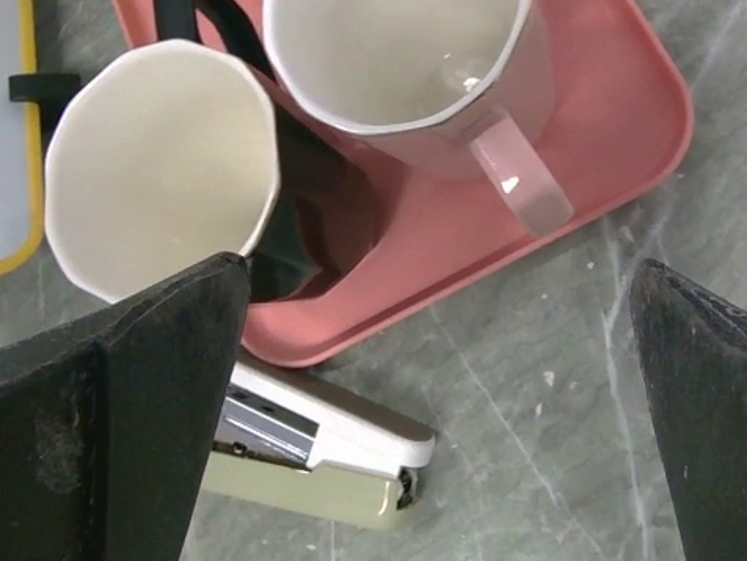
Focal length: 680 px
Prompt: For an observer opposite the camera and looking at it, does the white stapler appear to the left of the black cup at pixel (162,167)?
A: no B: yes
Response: B

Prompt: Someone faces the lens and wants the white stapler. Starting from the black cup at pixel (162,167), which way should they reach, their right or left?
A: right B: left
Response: B

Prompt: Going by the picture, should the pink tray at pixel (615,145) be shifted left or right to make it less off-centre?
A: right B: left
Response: B

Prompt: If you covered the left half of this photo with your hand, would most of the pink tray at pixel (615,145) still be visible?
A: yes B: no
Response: A

